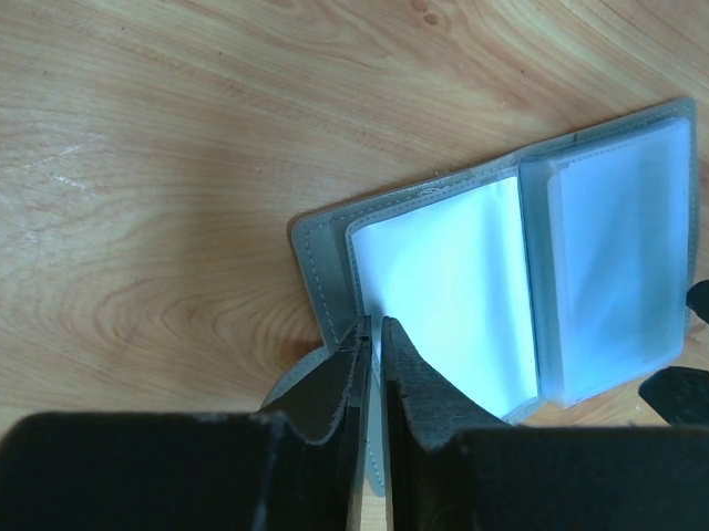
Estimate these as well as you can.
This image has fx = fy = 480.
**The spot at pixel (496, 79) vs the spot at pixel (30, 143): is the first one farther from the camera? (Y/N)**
Y.

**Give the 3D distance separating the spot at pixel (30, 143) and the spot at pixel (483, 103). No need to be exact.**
5 in.

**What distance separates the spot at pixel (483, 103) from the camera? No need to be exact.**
6 in.

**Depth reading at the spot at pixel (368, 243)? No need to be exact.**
6 in.

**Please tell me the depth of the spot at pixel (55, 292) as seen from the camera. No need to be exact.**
5 in.

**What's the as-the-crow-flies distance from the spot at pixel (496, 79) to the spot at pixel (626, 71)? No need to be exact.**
2 in.

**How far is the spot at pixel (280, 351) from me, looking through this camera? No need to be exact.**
6 in.

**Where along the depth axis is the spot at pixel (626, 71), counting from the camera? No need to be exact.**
6 in.

